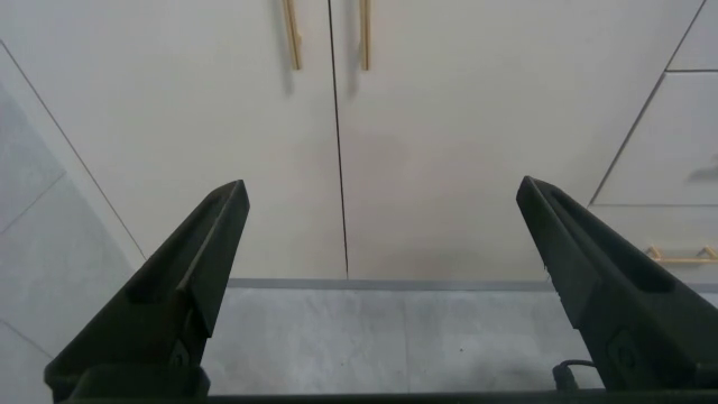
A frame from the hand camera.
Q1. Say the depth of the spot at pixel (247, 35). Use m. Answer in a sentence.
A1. I'd estimate 0.421m.

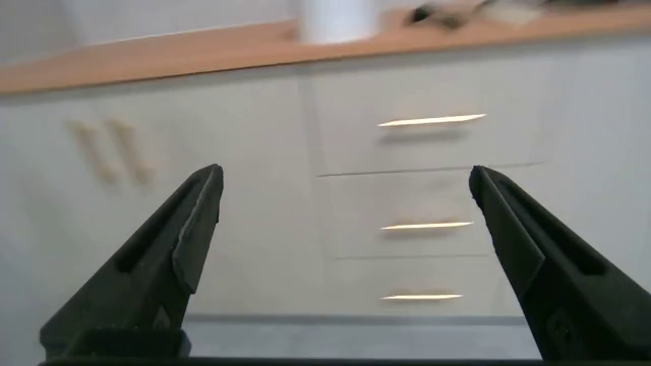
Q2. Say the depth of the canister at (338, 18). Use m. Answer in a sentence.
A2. I'd estimate 0.506m.

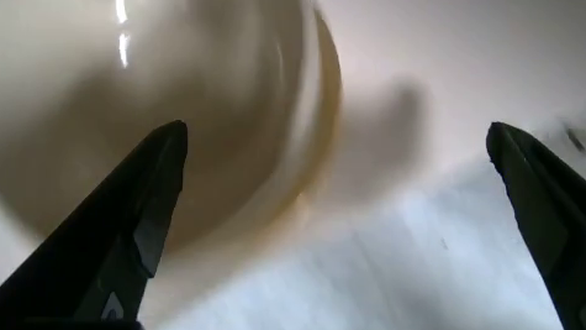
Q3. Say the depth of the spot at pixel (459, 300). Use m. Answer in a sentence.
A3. I'd estimate 0.579m.

